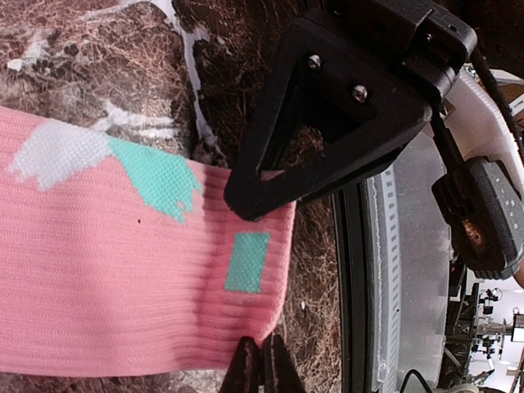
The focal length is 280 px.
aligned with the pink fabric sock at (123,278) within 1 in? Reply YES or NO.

NO

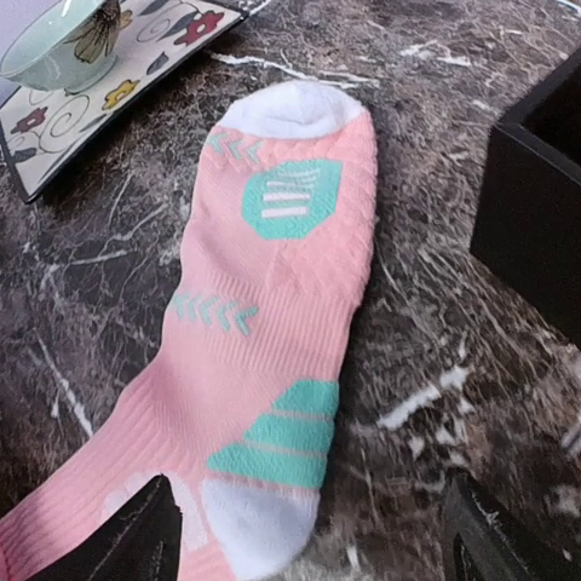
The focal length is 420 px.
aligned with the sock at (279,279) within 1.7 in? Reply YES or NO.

YES

